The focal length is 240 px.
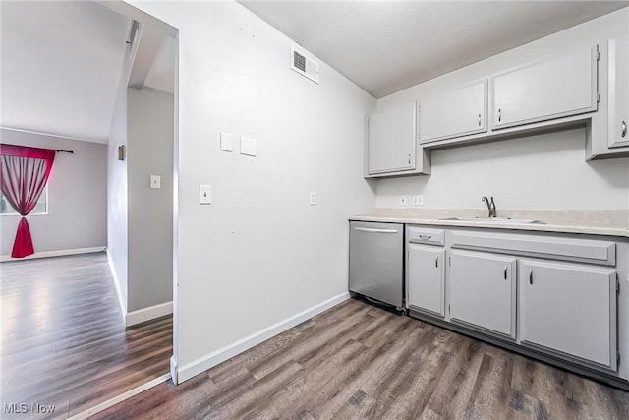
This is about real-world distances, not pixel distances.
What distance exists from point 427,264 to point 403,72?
1939 mm

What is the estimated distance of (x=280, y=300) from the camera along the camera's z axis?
1.92 m

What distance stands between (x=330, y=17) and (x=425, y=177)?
69.4 inches

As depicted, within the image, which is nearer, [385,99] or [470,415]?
[470,415]

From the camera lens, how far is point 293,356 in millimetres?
1597

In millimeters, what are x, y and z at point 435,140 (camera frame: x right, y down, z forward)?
(1156, -665, 2250)

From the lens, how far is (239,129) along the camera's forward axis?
1.64 metres

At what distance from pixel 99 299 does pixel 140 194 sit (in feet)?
4.76

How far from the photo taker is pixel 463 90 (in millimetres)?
2074

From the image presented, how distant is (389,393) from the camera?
1277 mm

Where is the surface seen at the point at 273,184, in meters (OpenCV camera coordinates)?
(-0.32, -0.20, 1.86)

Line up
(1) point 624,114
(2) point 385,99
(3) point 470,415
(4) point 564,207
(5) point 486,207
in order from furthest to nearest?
1. (2) point 385,99
2. (5) point 486,207
3. (4) point 564,207
4. (1) point 624,114
5. (3) point 470,415

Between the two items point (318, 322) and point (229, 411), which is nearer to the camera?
point (229, 411)

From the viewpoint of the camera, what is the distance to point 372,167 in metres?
2.72

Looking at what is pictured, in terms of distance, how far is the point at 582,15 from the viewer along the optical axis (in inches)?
67.2

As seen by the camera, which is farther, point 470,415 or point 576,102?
point 576,102

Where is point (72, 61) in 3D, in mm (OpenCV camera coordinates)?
(-2420, -1483, 2359)

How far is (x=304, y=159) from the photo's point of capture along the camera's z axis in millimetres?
2102

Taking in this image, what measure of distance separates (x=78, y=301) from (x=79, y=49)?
2507mm

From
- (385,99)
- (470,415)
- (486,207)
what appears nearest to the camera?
(470,415)

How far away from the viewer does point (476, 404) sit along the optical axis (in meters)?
1.20

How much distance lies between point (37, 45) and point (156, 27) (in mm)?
1833

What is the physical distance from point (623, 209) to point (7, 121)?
7.92m
